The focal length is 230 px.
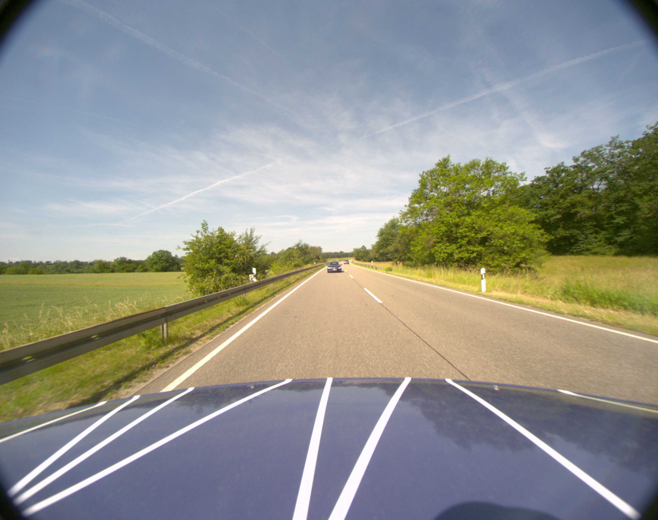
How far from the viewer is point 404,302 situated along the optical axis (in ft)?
28.4

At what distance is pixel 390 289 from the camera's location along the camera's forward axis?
12.3 meters

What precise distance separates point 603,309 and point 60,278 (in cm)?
7665

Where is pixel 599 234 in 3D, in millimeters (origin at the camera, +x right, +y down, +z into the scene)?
(56213, -5785, 48253)

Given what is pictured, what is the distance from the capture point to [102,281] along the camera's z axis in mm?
44168

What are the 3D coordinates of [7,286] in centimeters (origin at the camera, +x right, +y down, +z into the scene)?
(-5333, 396, 3818)

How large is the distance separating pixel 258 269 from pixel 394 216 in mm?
29969

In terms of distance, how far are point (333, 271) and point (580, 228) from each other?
5747 centimetres

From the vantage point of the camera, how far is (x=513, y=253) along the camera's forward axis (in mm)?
22661

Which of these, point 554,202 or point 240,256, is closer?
point 240,256

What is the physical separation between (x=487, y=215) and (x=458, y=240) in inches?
171

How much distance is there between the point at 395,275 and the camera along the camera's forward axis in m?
22.5

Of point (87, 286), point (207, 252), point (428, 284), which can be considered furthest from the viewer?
point (87, 286)

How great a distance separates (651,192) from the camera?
33.8 metres

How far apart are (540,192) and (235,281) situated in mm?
69421

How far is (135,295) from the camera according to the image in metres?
27.6

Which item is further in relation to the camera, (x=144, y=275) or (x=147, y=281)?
(x=144, y=275)

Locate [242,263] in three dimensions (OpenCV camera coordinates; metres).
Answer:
(-6.49, 0.10, 17.10)

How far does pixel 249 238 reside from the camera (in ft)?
62.7

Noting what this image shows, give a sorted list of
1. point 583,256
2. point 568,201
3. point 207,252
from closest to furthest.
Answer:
point 207,252
point 583,256
point 568,201

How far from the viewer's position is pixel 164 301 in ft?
80.9

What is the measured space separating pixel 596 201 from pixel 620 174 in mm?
15693

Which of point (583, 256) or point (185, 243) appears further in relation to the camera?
point (583, 256)
